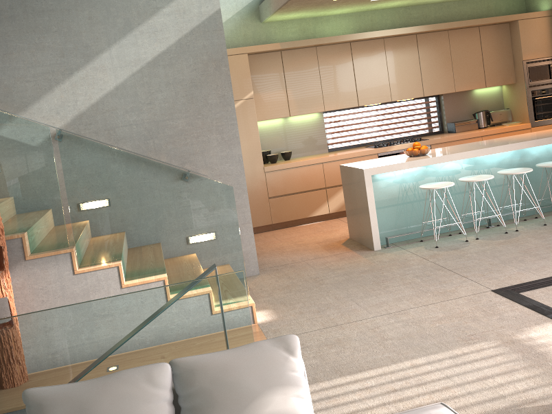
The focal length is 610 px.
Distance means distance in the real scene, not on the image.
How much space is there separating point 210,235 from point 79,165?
1.15 meters

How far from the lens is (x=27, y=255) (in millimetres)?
4528

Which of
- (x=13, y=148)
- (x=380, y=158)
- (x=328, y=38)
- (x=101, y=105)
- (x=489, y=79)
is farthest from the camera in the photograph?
(x=489, y=79)

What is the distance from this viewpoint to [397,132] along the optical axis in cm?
956

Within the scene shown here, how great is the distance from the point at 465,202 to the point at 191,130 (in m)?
3.26

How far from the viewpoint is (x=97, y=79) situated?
5807 mm

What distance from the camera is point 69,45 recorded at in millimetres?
5711

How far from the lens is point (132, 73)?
5871 mm

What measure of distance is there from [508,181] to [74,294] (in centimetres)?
500

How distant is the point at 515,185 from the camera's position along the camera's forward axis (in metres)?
7.15

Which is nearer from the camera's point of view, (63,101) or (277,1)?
(63,101)

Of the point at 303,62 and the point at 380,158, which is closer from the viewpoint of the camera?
the point at 380,158

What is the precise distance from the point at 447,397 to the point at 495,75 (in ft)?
22.9

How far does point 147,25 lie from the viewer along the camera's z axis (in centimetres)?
584

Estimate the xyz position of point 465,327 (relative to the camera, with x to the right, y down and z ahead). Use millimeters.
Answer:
(1307, 828, 4304)

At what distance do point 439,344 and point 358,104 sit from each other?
527cm

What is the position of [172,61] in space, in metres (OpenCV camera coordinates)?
(-1.03, -1.45, 5.94)

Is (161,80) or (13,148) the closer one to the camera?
(13,148)

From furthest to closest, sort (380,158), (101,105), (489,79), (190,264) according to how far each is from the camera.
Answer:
1. (489,79)
2. (380,158)
3. (101,105)
4. (190,264)

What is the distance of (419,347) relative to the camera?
4.11 meters

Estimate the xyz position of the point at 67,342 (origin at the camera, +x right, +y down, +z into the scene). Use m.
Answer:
(-0.89, 0.58, 2.67)

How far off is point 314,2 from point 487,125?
3.69 metres

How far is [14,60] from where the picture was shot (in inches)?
221
